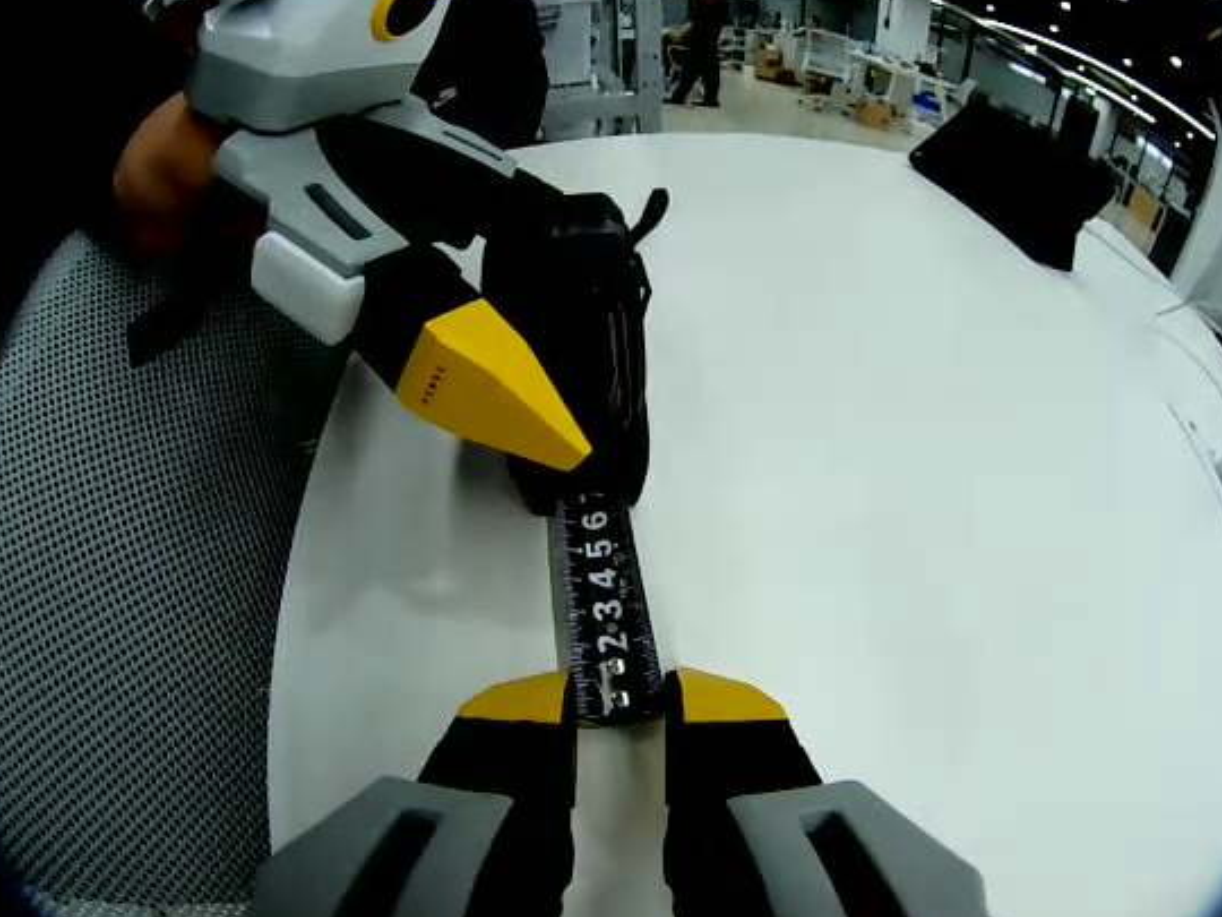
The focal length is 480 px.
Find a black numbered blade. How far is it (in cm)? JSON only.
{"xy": [614, 669], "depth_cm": 10.6}
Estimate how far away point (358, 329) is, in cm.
10.5
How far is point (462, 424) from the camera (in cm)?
11.6
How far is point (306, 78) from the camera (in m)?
0.087
